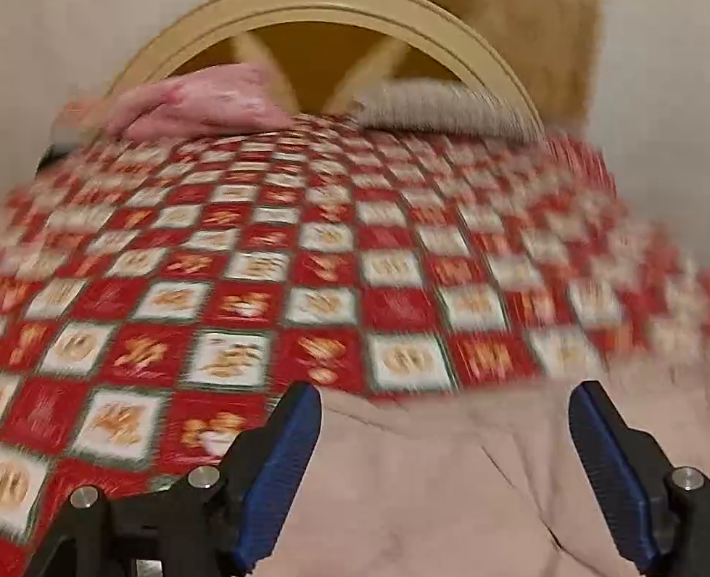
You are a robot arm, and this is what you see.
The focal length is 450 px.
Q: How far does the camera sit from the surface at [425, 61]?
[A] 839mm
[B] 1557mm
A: B
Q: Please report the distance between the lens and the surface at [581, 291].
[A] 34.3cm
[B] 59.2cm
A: B
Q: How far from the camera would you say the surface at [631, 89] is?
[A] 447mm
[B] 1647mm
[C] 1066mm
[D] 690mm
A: B
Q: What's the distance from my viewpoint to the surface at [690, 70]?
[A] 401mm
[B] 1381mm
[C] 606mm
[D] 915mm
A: B
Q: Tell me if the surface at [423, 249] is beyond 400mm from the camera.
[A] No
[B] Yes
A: B
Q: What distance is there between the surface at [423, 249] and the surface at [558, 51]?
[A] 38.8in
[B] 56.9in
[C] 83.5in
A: B
